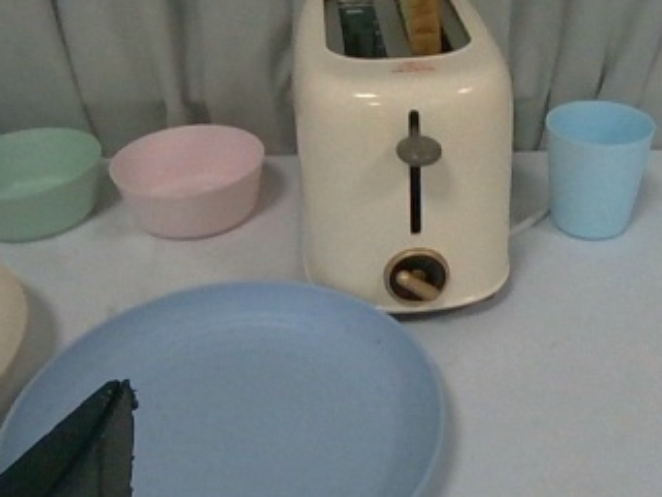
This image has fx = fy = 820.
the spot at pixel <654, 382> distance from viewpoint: 47.1 cm
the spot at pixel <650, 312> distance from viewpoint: 52.4 cm
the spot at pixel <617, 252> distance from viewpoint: 58.0 cm
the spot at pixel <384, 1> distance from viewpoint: 58.7 cm
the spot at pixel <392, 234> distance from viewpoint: 48.3 cm
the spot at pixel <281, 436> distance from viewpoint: 44.7 cm
